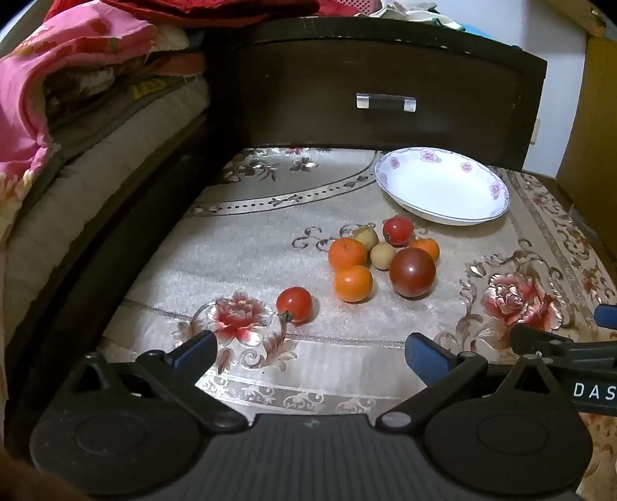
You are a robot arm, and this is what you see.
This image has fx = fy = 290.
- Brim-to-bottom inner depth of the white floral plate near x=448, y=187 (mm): 28
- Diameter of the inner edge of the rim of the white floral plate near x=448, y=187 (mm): 167
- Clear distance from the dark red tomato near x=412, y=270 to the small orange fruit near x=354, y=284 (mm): 16
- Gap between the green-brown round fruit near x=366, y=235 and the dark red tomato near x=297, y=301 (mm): 79
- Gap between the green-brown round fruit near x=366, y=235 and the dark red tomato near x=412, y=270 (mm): 38
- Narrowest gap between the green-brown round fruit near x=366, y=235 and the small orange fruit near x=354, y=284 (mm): 38
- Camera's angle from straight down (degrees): 47
